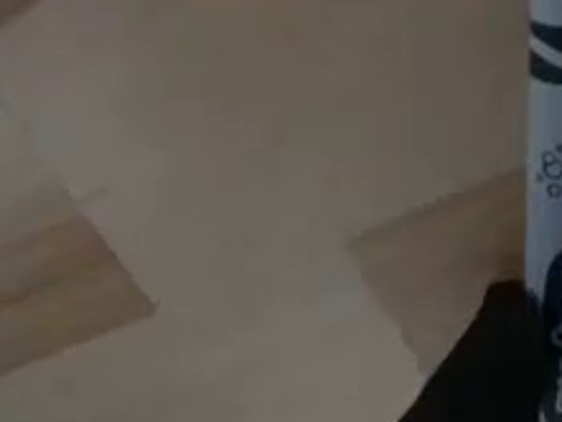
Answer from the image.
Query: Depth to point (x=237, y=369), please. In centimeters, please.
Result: 12.2
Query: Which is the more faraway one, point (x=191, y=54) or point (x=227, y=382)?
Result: point (x=227, y=382)
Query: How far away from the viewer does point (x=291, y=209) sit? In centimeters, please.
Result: 10.7
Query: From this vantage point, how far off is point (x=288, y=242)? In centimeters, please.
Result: 10.9
